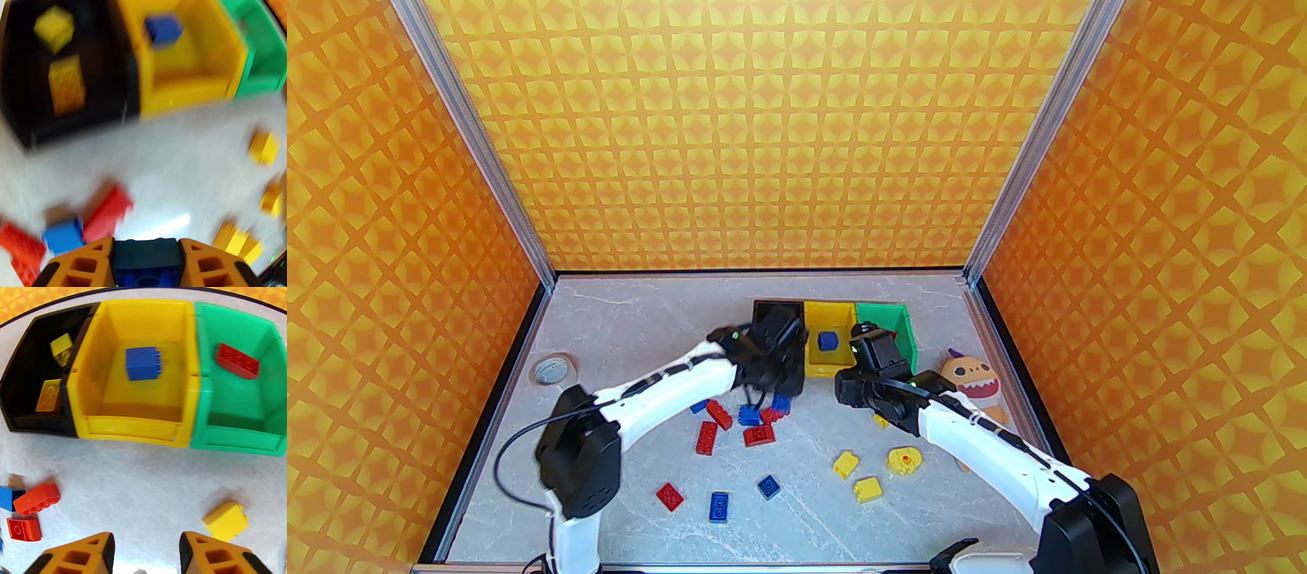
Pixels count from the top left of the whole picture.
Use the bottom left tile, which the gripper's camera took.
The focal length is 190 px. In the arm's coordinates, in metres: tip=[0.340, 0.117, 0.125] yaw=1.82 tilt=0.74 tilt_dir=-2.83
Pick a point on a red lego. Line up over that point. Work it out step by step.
Red lego: at (236, 361)
Where the gripper would land: (150, 511)
Gap right in the picture ≈ 0.123 m
Gap up in the picture ≈ 0.181 m
Picture right, in the arm's axes = (cos(yaw), sin(yaw)) = (cos(1.82), sin(1.82)) = (-0.247, 0.969)
Picture up, in the arm's axes = (-sin(yaw), cos(yaw)) = (-0.969, -0.247)
Move = gap right × picture right + gap up × picture up = 0.123 × (-0.247, 0.969) + 0.181 × (-0.969, -0.247) = (-0.206, 0.074) m
New position = tip + move = (0.340, 0.117) + (-0.206, 0.074) = (0.134, 0.191) m
Length of the move = √((-0.206)² + 0.074²) = 0.219 m
Lined up before moving (within 0.02 m)? 0.219 ≥ 0.02, so no
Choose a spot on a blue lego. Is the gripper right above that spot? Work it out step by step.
Blue lego: at (143, 362)
Where the gripper would land: (150, 511)
Gap right in the picture ≈ -0.004 m
Gap up in the picture ≈ 0.169 m
Picture right, in the arm's axes = (cos(yaw), sin(yaw)) = (cos(1.82), sin(1.82)) = (-0.247, 0.969)
Picture up, in the arm's axes = (-sin(yaw), cos(yaw)) = (-0.969, -0.247)
Move = gap right × picture right + gap up × picture up = -0.004 × (-0.247, 0.969) + 0.169 × (-0.969, -0.247) = (-0.163, -0.046) m
New position = tip + move = (0.340, 0.117) + (-0.163, -0.046) = (0.177, 0.071) m
Length of the move = √((-0.163)² + (-0.046)²) = 0.169 m
Lined up (within 0.02 m)? 0.169 ≥ 0.02, so no
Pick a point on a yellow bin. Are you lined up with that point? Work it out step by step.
Yellow bin: at (132, 428)
Where the gripper would land: (150, 511)
Gap right in the picture ≈ -0.016 m
Gap up in the picture ≈ 0.084 m
Picture right, in the arm's axes = (cos(yaw), sin(yaw)) = (cos(1.82), sin(1.82)) = (-0.247, 0.969)
Picture up, in the arm's axes = (-sin(yaw), cos(yaw)) = (-0.969, -0.247)
Move = gap right × picture right + gap up × picture up = -0.016 × (-0.247, 0.969) + 0.084 × (-0.969, -0.247) = (-0.077, -0.036) m
New position = tip + move = (0.340, 0.117) + (-0.077, -0.036) = (0.263, 0.081) m
Length of the move = √((-0.077)² + (-0.036)²) = 0.085 m
Lined up (within 0.02 m)? 0.085 ≥ 0.02, so no
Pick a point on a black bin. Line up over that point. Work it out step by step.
Black bin: at (36, 424)
Where the gripper would land: (150, 511)
Gap right in the picture ≈ -0.137 m
Gap up in the picture ≈ 0.099 m
Picture right, in the arm's axes = (cos(yaw), sin(yaw)) = (cos(1.82), sin(1.82)) = (-0.247, 0.969)
Picture up, in the arm's axes = (-sin(yaw), cos(yaw)) = (-0.969, -0.247)
Move = gap right × picture right + gap up × picture up = -0.137 × (-0.247, 0.969) + 0.099 × (-0.969, -0.247) = (-0.062, -0.157) m
New position = tip + move = (0.340, 0.117) + (-0.062, -0.157) = (0.278, -0.040) m
Length of the move = √((-0.062)² + (-0.157)²) = 0.169 m
Lined up before moving (within 0.02 m)? 0.169 ≥ 0.02, so no
